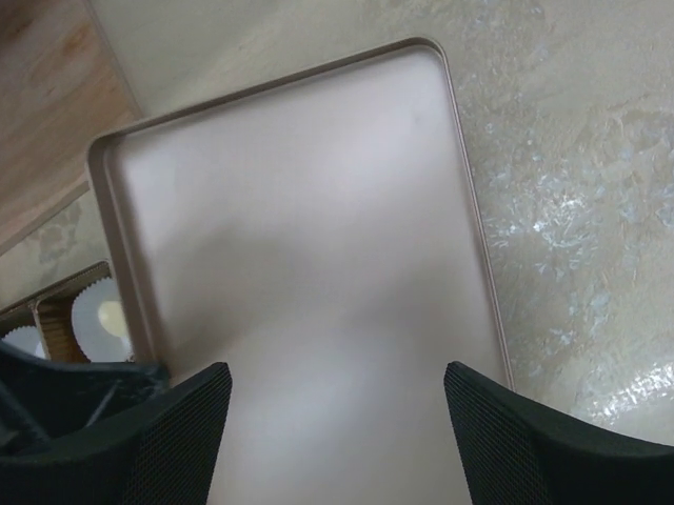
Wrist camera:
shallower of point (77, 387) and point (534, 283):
Point (77, 387)
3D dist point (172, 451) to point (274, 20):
338 mm
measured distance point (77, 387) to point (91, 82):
289 mm
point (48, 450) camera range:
73 mm
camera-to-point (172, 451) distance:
94 mm
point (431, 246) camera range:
252 mm
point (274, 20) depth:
351 mm
